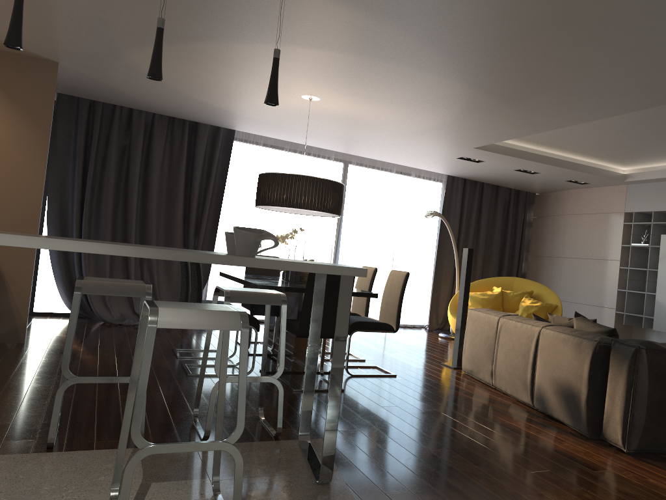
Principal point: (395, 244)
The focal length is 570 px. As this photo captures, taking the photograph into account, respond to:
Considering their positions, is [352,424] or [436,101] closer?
[352,424]

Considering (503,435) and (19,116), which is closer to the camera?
(503,435)

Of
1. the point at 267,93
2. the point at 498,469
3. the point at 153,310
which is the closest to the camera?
the point at 153,310

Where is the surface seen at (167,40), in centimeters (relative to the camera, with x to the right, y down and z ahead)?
(-169, -151, 423)

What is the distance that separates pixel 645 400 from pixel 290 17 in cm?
325

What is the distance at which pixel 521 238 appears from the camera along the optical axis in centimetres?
1015

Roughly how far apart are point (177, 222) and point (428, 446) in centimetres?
505

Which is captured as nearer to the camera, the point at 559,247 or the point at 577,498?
the point at 577,498

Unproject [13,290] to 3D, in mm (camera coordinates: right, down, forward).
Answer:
(-3326, 403, 4973)

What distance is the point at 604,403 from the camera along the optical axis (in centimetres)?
382

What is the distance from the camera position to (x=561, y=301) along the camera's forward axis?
9.19 m

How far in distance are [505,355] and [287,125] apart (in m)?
3.67

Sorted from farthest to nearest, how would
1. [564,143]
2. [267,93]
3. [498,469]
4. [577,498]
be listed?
1. [564,143]
2. [498,469]
3. [577,498]
4. [267,93]

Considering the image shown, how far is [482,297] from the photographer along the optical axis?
25.6 feet

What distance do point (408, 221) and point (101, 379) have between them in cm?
673

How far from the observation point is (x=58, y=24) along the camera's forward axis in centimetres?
414

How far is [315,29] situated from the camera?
3.74 m

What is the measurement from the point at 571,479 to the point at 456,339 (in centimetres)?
311

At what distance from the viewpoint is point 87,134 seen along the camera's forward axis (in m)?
6.70

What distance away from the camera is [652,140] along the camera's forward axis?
641cm

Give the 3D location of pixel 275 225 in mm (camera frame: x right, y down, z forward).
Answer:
(-1689, -262, 8023)

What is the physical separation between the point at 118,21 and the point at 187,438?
285 centimetres

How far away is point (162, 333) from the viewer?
6267mm
